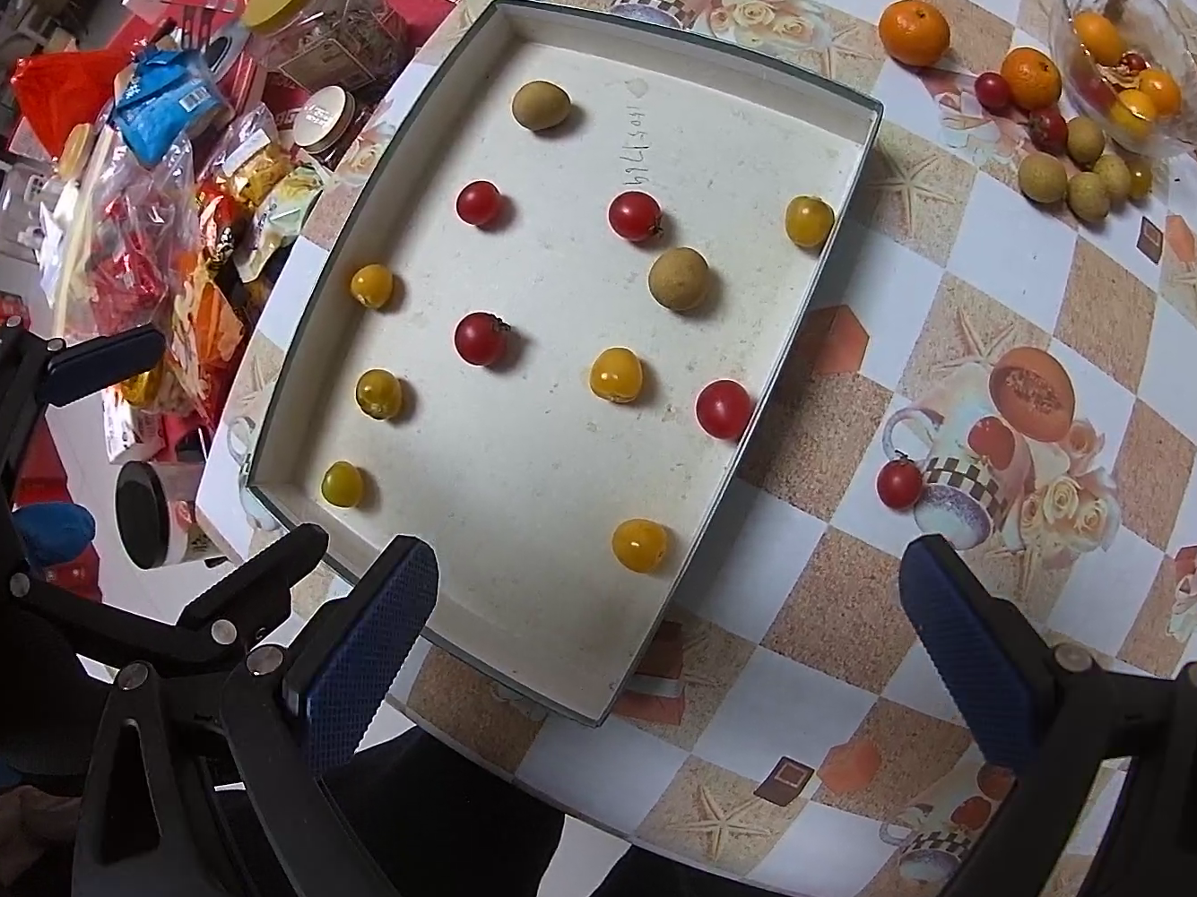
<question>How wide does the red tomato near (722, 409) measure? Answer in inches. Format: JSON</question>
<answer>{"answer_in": 0.9}</answer>
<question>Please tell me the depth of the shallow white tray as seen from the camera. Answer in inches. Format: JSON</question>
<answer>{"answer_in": 9.3}</answer>
